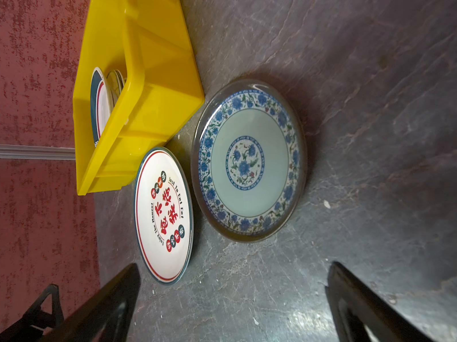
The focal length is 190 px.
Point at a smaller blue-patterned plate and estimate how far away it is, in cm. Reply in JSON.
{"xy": [248, 163], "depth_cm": 20.3}
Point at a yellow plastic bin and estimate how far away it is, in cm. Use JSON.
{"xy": [135, 34], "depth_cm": 19.5}
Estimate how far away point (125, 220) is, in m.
0.490
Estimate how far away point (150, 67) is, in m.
0.201
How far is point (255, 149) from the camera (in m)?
0.196
